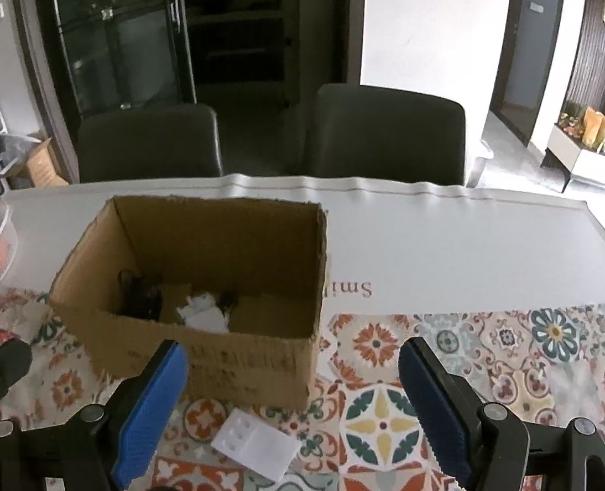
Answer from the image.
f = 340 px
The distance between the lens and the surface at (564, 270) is 459mm.
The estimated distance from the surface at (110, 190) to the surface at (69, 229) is 124mm.
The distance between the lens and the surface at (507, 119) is 2854mm.
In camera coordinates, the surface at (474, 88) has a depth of 1234mm.
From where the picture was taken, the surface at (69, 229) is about 526mm away.
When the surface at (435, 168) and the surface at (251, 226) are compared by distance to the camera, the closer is the surface at (251, 226).
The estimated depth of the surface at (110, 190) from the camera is 610mm.
